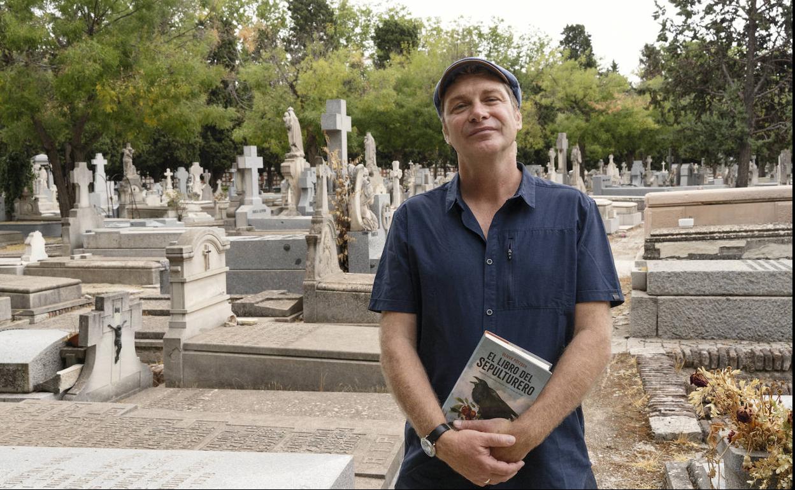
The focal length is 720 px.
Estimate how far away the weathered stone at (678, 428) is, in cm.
477.3
